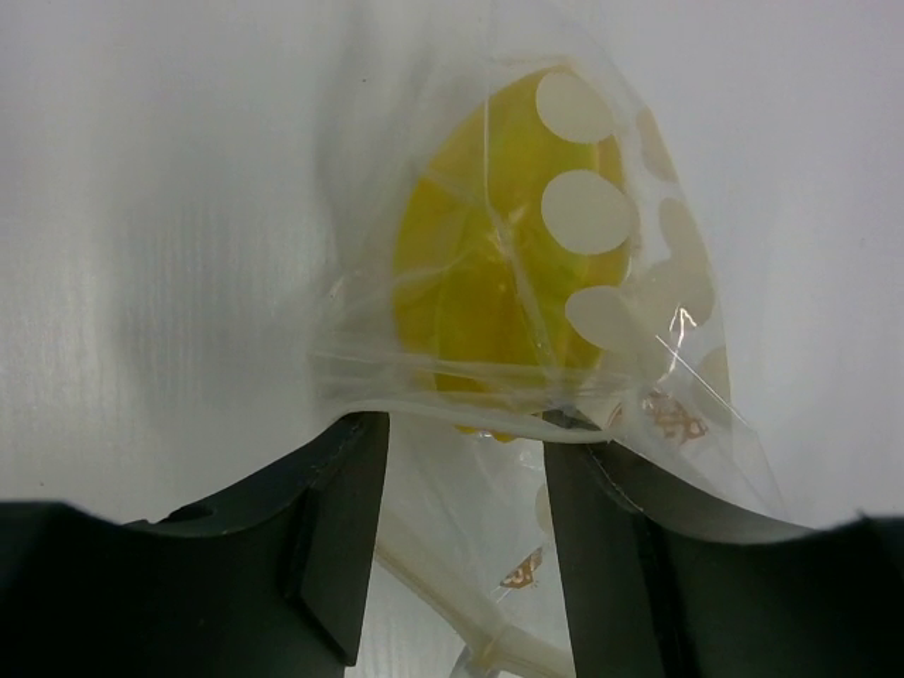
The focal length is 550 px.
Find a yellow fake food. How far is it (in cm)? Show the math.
Pixel: (519, 219)
Endpoints: (466, 402), (568, 71)
Apparent size = √((568 − 466)² + (402 − 71)²) = 346 px
True size ≈ 9.0 cm
Distance = focal length × true size / apparent size = 550 × 9.0 / 346 = 14.3 cm
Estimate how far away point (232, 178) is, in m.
0.142
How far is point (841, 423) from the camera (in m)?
0.276
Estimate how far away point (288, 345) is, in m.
0.154
